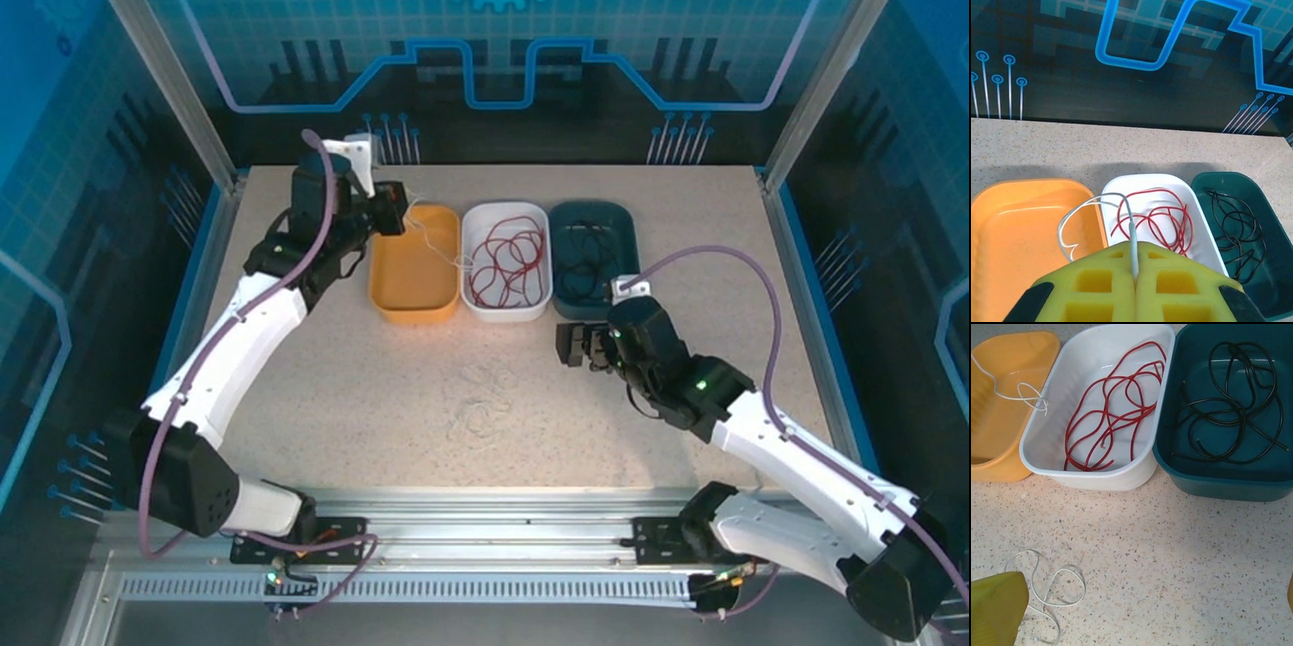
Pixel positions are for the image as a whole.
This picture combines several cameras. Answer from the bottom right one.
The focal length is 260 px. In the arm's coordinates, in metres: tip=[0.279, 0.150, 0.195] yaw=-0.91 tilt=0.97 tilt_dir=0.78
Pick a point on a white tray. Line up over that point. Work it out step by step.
White tray: at (1095, 384)
Where the gripper would land: (1190, 613)
Offset right in the picture ≈ -0.123 m
Offset up in the picture ≈ 0.324 m
Picture right, in the arm's axes = (cos(yaw), sin(yaw)) = (cos(-0.91), sin(-0.91)) = (0.614, -0.790)
Picture up, in the arm's axes = (-sin(yaw), cos(yaw)) = (0.790, 0.614)
Move = offset right * picture right + offset up * picture up = -0.123 * (0.614, -0.790) + 0.324 * (0.790, 0.614) = (0.180, 0.296) m
Target = tip + move = (0.279, 0.150) + (0.180, 0.296) = (0.459, 0.446) m
Length of the move = sqrt(0.180^2 + 0.296^2) = 0.346 m
Lined up already (within 0.02 m)? 0.346 >= 0.02, so no
